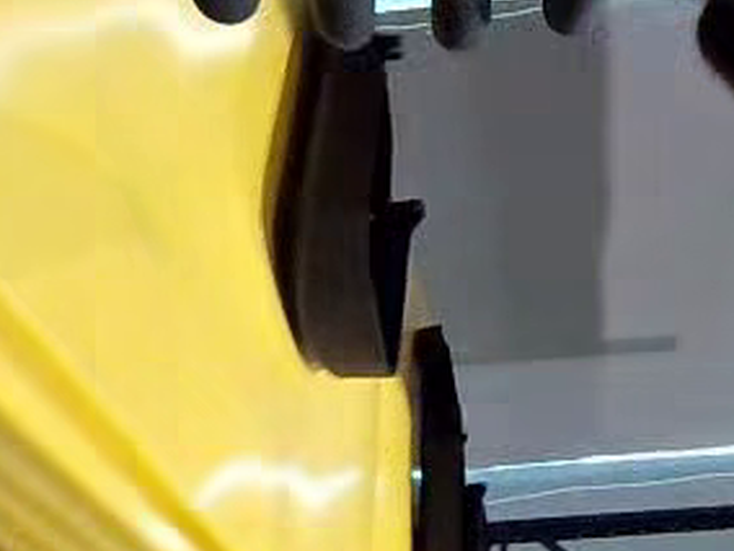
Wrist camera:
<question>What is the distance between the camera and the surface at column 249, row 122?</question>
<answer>0.374 m</answer>
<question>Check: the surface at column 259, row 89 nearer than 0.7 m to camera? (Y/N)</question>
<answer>Y</answer>
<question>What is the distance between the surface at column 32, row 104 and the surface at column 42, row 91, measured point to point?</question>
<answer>0.006 m</answer>
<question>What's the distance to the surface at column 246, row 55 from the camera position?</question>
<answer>0.371 m</answer>
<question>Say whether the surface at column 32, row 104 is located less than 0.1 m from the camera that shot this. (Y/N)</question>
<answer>N</answer>
